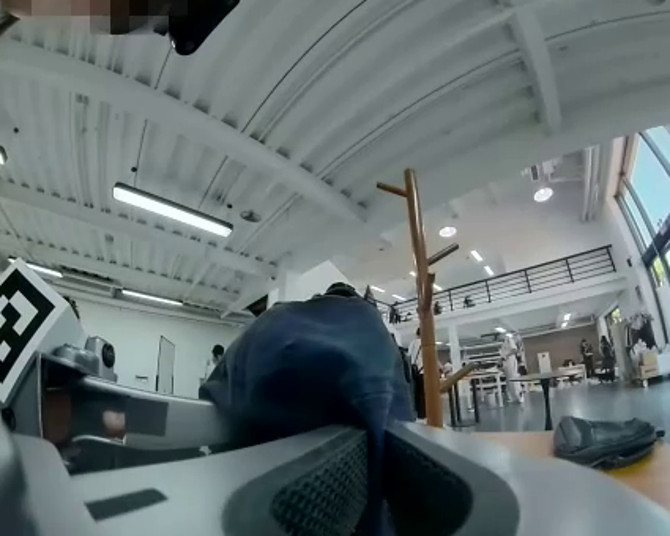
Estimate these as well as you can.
rack pixel: x=421, y=292
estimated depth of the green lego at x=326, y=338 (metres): Not in frame.
